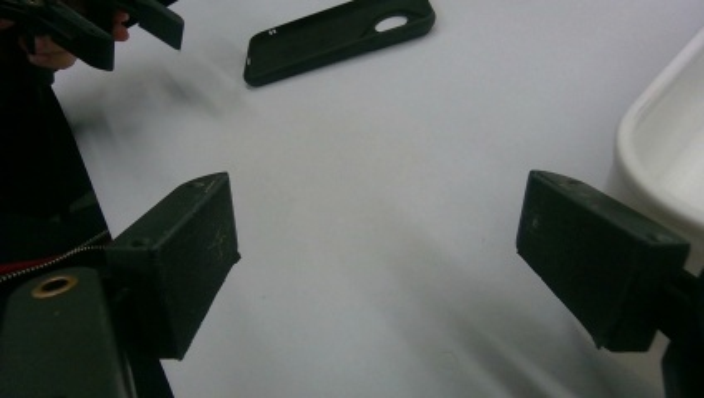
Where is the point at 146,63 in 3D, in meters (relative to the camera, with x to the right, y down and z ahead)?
(-0.227, -0.150, 0.399)

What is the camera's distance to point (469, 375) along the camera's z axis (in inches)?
5.34

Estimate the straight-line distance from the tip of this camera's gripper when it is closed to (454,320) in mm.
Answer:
67

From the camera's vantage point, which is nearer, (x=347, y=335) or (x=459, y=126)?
(x=347, y=335)

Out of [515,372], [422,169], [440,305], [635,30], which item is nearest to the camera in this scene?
[515,372]

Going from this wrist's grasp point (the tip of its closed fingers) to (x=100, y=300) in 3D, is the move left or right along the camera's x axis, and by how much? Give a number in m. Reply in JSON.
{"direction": "left", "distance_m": 0.053}

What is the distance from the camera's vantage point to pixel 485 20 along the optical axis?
27.6 cm

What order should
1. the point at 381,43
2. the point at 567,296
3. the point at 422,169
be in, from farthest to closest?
1. the point at 381,43
2. the point at 422,169
3. the point at 567,296

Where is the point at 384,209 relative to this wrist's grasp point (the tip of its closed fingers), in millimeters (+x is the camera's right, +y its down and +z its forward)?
(9, -1, 82)

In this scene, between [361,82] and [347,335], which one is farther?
[361,82]

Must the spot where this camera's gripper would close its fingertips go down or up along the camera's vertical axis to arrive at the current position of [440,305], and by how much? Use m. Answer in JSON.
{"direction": "down", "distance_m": 0.040}

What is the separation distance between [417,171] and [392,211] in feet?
0.096

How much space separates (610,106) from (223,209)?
0.207 meters

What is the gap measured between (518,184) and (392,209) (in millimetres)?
64

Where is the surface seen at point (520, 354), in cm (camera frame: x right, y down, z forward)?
(6.4, 5.9, 13.5)

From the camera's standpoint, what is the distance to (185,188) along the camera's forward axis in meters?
0.094

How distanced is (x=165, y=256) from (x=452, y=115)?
0.634ft

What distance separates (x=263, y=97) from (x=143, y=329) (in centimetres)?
25.1

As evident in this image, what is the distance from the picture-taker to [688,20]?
0.217m

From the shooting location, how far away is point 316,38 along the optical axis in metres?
0.324

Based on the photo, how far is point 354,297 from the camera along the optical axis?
168 millimetres

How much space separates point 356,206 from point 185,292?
13.1 cm

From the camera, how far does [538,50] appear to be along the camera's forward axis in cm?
23.8

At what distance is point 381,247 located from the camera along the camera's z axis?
180mm

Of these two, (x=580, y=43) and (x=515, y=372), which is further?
(x=580, y=43)

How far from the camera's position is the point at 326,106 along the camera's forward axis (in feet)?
0.865

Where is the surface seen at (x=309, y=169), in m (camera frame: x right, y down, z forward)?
(-0.026, -0.018, 0.228)
